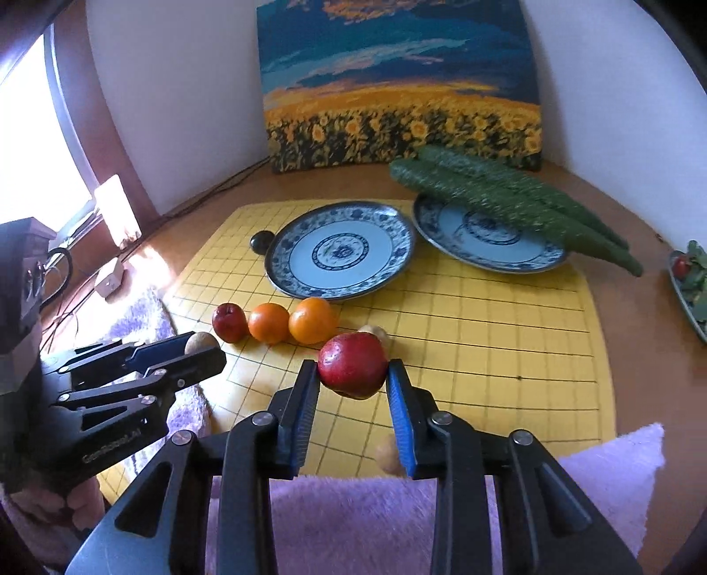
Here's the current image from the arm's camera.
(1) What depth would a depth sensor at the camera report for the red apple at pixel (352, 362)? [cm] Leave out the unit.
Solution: 10.6
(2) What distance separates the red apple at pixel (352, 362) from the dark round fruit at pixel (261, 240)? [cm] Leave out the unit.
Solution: 21.1
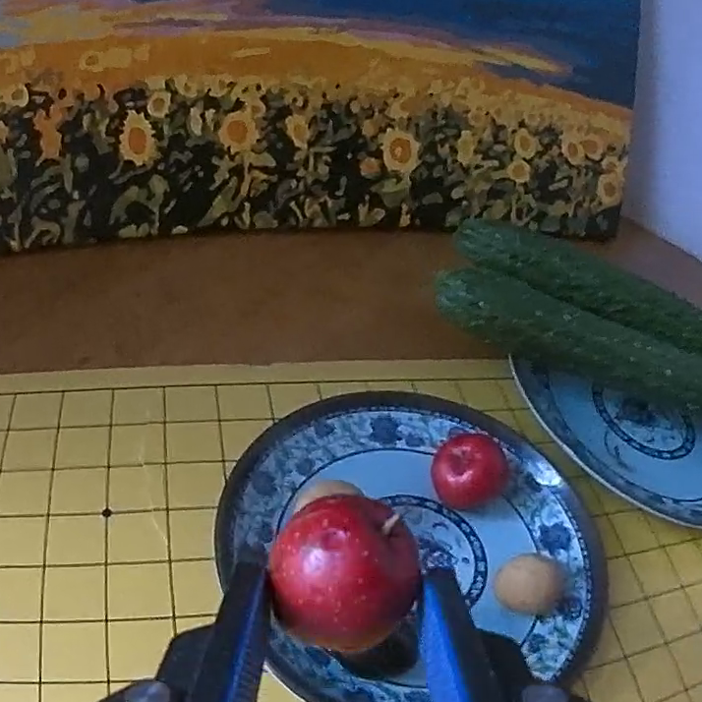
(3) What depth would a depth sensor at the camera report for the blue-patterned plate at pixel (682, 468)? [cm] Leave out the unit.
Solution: 27.6
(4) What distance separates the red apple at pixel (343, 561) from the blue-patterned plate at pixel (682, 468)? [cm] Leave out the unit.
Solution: 24.5
